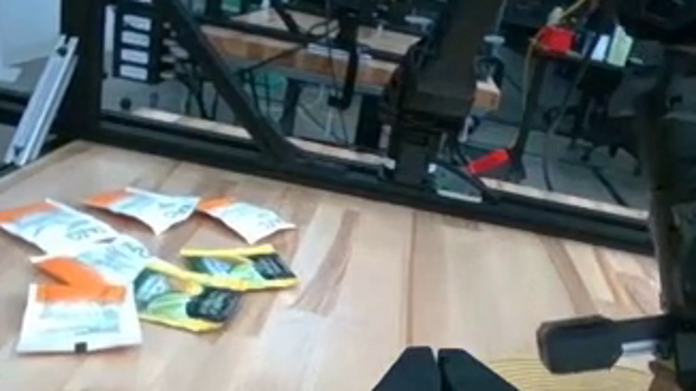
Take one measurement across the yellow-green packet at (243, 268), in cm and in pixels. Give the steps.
Physical span ≈ 7.3 cm
Opposite edges: (196, 271), (287, 266)
Apparent span = √((287 − 196)² + (271 − 266)²) = 91 px
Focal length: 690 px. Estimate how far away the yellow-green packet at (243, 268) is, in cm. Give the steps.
Depth = focal length × physical span ÷ apparent span = 690 × 7.3 ÷ 91 = 55.4 cm
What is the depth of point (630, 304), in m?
0.635
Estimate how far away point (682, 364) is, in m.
0.325
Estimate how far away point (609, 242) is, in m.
0.776
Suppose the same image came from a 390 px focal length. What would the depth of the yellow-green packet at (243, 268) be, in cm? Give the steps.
Depth = focal length × physical span ÷ apparent span = 390 × 7.3 ÷ 91 = 31.3 cm
